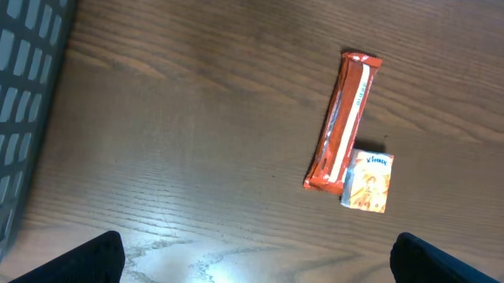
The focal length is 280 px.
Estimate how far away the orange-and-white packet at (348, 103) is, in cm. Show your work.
Physical size ≈ 17.7 cm
Edge pixels: (322, 190), (363, 54)
Apparent size = √((363 − 322)² + (190 − 54)²) = 142 px
Depth = focal length × physical size ÷ apparent size = 280 × 17.7 ÷ 142 = 34.9 cm
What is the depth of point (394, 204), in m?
0.389
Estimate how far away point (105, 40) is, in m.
0.306
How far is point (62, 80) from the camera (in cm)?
30.0
